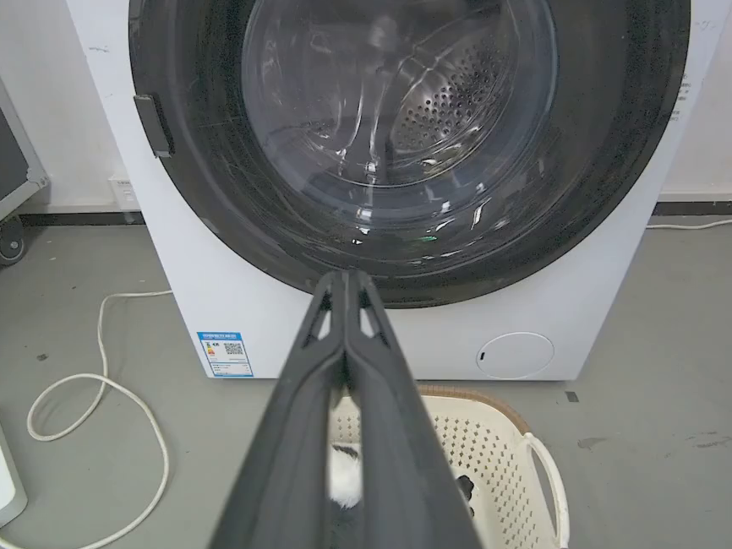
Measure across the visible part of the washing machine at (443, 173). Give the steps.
True span: about 58.5 cm
Opposite edges: (128, 173), (666, 173)
Span in the image = 666 - 128 = 538 px
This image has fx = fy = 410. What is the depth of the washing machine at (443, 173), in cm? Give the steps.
Distance = focal length * true span / span in the image = 410 * 58.5 / 538 = 44.6 cm
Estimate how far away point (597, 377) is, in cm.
68.0
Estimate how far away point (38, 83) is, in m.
0.933
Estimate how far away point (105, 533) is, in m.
0.527
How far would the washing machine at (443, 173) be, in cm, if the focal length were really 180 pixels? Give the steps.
Distance = focal length * true span / span in the image = 180 * 58.5 / 538 = 19.6 cm
